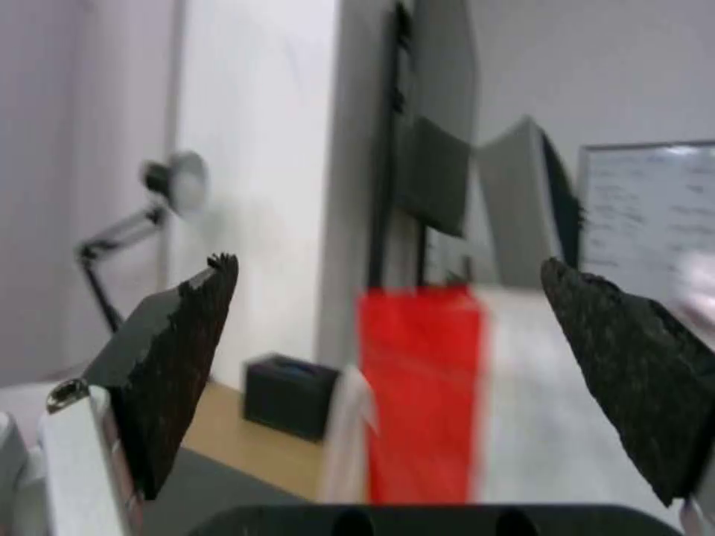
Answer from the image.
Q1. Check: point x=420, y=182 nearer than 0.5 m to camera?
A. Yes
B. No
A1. B

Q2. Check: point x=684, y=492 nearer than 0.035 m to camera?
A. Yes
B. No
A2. B

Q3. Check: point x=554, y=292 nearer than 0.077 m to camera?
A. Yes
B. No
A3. B

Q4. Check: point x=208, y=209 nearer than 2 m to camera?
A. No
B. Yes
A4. B

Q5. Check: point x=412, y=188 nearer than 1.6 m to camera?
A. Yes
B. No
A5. A

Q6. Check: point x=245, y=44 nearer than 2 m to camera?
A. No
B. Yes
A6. B

